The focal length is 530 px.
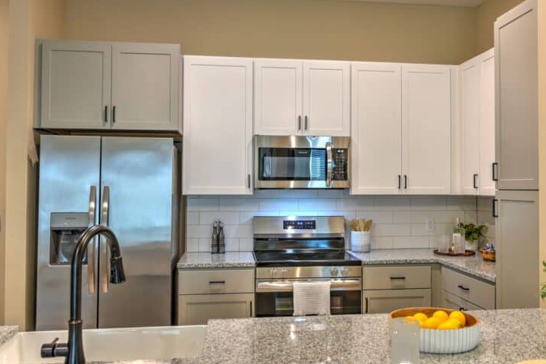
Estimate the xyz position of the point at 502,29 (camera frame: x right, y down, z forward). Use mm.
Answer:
(1180, -782, 2648)

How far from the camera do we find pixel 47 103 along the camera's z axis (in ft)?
11.4

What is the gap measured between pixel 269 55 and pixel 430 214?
180 centimetres

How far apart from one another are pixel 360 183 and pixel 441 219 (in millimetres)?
880

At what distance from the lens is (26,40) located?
3397mm

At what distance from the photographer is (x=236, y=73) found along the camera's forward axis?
12.3 feet

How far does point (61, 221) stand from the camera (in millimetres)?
3337

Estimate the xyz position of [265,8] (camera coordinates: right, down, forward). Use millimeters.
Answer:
(-59, -1365, 4172)

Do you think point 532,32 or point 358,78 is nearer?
point 532,32

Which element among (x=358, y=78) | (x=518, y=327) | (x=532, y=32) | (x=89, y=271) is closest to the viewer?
(x=518, y=327)

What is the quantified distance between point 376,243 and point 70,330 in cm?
309

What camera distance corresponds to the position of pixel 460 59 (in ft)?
14.2

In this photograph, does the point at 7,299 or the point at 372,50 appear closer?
the point at 7,299

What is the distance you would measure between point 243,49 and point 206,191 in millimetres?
1199

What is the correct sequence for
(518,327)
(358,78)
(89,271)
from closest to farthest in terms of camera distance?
1. (518,327)
2. (89,271)
3. (358,78)

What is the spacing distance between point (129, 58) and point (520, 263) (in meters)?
2.68

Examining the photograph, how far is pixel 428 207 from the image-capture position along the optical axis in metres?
4.22

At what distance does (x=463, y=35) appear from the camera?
433cm

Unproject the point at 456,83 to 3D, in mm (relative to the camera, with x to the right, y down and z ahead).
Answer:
(1388, -747, 3911)

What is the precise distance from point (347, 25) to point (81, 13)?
6.70 ft

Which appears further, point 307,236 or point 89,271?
point 307,236

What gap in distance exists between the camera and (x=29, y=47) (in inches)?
134

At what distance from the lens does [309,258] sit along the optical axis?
11.9 ft
